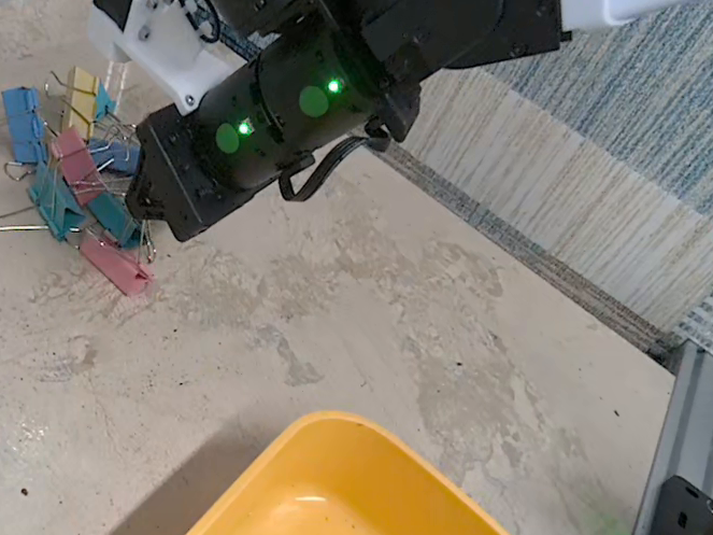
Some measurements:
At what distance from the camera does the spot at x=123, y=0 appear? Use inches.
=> About 15.8 in
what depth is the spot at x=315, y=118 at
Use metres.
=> About 0.368 m
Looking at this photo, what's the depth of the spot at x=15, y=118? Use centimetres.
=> About 51.5 cm
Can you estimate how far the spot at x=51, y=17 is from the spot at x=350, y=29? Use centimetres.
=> About 47.6 cm
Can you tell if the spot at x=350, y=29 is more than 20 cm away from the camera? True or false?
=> True
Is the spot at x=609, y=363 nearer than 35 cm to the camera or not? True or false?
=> False
